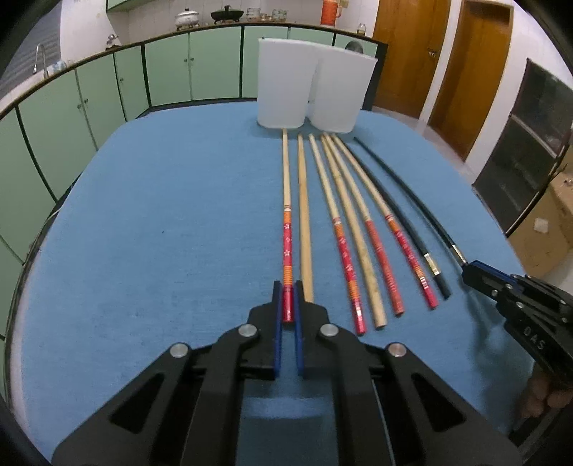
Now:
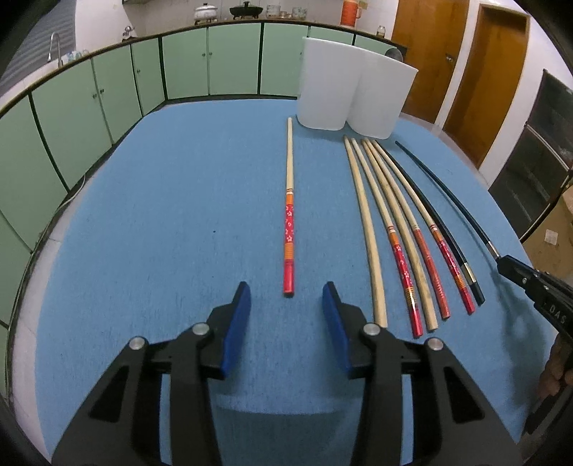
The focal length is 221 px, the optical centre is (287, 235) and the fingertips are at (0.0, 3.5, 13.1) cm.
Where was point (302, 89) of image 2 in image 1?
[258, 89]
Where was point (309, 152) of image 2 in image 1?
[265, 150]
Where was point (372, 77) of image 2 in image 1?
[328, 72]
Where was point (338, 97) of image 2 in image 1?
[295, 94]
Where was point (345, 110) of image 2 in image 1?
[304, 107]
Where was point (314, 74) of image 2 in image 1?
[269, 73]
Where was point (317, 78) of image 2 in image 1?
[273, 77]
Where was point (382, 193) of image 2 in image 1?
[333, 186]
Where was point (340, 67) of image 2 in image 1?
[293, 65]
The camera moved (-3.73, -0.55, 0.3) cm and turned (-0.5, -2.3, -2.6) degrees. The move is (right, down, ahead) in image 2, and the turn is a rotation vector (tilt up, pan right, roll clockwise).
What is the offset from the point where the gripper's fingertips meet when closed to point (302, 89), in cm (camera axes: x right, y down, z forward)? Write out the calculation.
Same point in image 1: (258, 89)
Lens distortion: too large to triangulate
Depth ≈ 23.1 cm
Right of the camera ≈ 1.9 cm
Down from the camera ≈ -18.3 cm
Offset = (right, down, depth) − fingertips = (1.9, -18.3, 23.1) − (0.0, 3.5, 13.1) = (1.9, -21.8, 10.0) cm
Would closing now pinch that exact spot? no
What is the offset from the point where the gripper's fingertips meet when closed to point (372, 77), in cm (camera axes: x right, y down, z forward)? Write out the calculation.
Same point in image 1: (328, 72)
Lens distortion: too large to triangulate
Depth ≈ 20.5 cm
Right of the camera ≈ 10.4 cm
Down from the camera ≈ -19.4 cm
Offset = (right, down, depth) − fingertips = (10.4, -19.4, 20.5) − (0.0, 3.5, 13.1) = (10.4, -22.9, 7.4) cm
Would closing now pinch that exact spot? no
